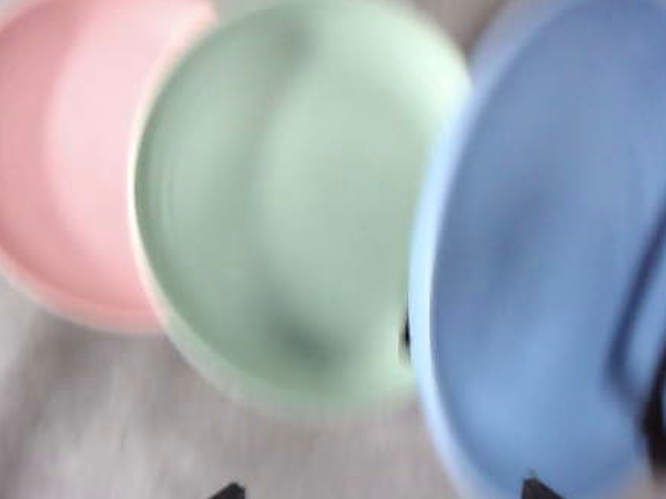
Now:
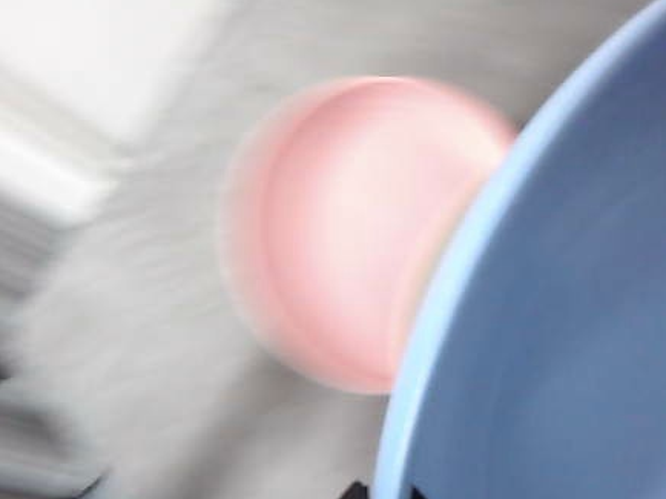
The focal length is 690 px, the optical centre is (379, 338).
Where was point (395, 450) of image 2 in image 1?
moved
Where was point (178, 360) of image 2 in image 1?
out of view
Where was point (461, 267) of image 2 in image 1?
moved
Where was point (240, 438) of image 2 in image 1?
[28, 434]
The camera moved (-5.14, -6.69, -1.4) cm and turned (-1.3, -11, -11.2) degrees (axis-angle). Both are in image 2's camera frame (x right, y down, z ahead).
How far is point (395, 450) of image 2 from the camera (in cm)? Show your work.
In image 1: it moved, so can't triangulate
Estimated depth ≈ 10.1 cm
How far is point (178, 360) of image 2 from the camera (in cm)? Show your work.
In image 1: out of view, so can't triangulate
Estimated depth ≈ 65.7 cm
